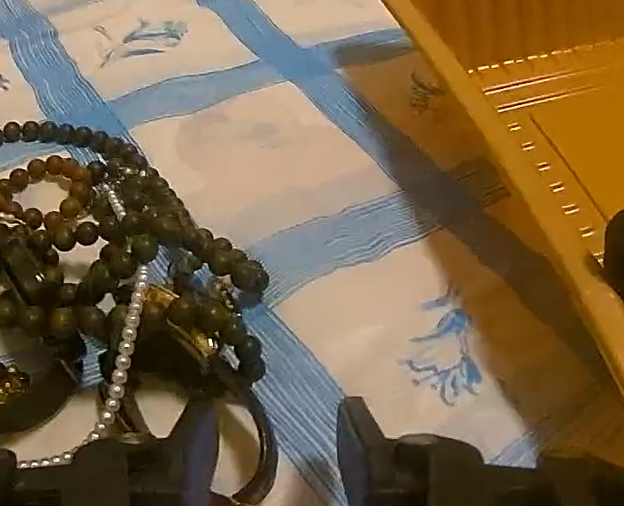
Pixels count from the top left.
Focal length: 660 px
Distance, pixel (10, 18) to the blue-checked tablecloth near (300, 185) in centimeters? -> 21 cm
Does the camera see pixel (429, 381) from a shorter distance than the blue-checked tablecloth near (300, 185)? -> yes
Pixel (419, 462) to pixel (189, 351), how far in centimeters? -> 10 cm
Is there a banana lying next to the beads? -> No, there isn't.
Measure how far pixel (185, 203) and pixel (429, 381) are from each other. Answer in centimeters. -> 11 cm
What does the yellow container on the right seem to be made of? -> Plastic
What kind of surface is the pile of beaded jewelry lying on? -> It is lying on a white cloth with blue stripes and blue floral motifs.
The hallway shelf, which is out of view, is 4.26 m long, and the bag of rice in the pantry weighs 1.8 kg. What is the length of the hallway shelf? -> The hallway shelf is 4.26 m long.
